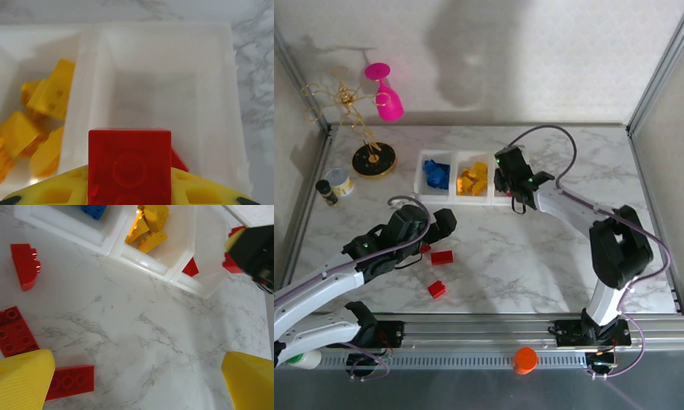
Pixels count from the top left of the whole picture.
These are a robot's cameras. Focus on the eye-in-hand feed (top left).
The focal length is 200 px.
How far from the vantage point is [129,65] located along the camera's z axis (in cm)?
22.7

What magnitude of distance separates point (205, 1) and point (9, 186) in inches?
13.25

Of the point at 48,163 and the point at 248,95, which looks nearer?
the point at 48,163

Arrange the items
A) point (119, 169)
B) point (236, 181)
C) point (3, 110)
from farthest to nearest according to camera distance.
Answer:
1. point (3, 110)
2. point (236, 181)
3. point (119, 169)

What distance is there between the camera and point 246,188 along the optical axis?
129mm

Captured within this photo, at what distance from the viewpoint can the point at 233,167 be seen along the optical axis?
0.135 m

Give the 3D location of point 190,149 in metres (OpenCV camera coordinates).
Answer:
(0.057, 0.050, 0.211)

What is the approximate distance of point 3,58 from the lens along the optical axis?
210 mm

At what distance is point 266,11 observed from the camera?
26.4cm

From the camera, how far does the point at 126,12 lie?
28.0cm

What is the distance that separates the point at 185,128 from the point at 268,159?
88mm

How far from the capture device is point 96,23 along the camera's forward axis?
0.177 metres

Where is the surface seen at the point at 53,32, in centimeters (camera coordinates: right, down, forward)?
(-7.9, -6.7, 18.1)

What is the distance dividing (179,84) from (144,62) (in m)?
0.051

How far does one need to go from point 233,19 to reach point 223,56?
0.446 feet

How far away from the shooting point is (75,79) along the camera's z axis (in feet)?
0.528

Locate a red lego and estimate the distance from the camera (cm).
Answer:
[129,167], 7.1 cm
